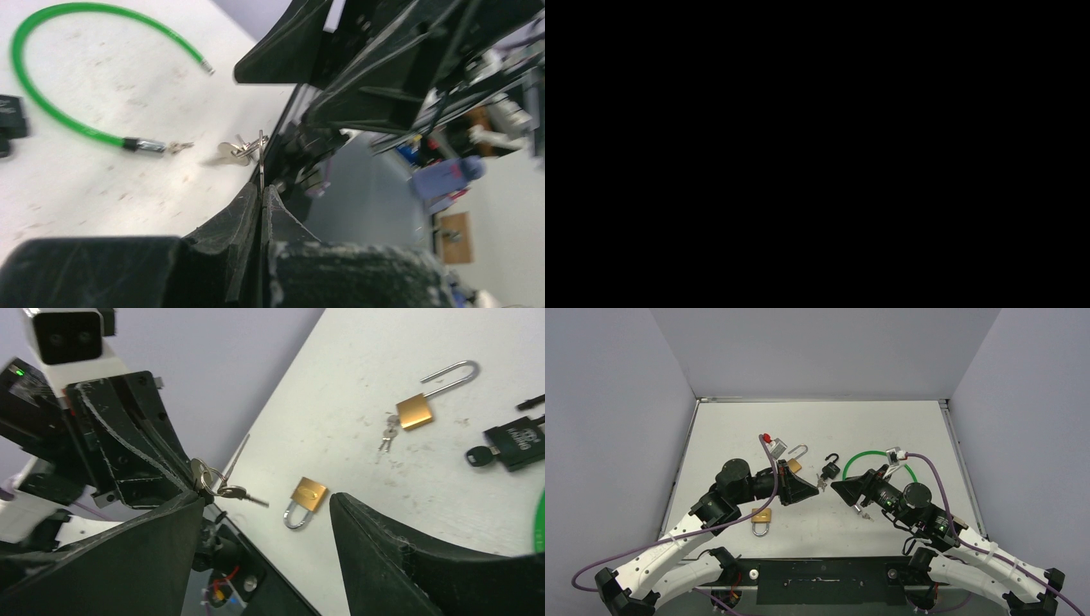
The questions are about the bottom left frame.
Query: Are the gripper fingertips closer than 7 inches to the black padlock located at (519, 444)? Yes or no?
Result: no
